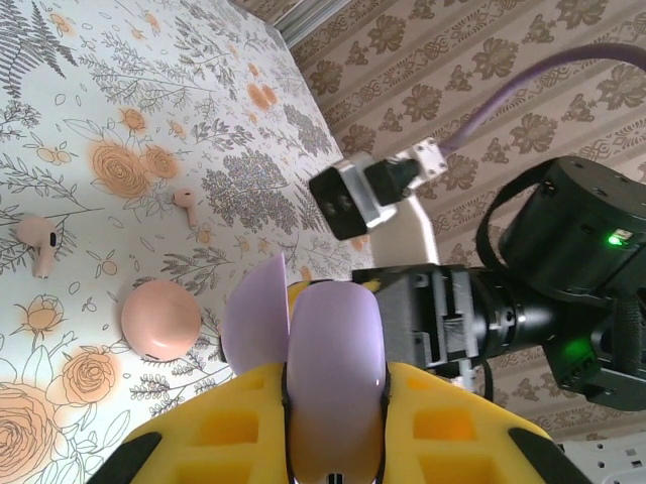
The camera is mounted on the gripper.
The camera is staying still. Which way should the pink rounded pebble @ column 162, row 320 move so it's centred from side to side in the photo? right
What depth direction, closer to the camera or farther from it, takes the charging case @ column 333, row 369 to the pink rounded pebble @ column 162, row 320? farther
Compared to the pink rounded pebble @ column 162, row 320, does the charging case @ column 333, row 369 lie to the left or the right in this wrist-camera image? right
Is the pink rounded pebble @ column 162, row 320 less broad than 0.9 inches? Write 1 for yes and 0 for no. 0
